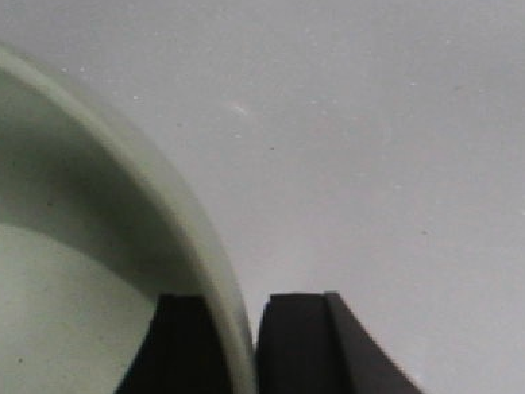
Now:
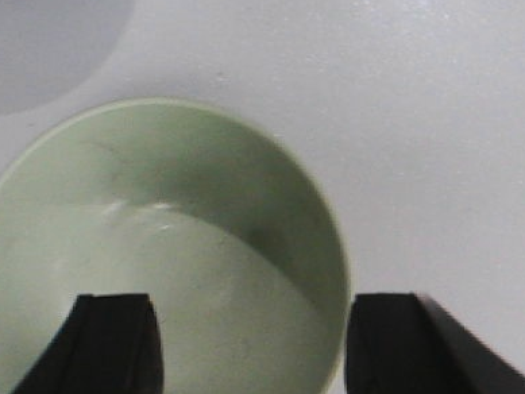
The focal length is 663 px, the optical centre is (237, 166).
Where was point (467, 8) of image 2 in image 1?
out of view
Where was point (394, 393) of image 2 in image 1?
on the gripper
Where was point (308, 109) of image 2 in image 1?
out of view
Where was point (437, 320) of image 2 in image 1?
on the gripper
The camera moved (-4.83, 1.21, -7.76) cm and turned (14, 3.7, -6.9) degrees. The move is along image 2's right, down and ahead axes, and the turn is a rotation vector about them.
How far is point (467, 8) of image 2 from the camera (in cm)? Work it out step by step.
In image 1: out of view, so can't triangulate
Depth by eye ≈ 29.8 cm
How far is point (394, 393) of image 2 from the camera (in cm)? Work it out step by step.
In image 1: it moves with the camera, so can't triangulate
Depth by eye ≈ 8.7 cm
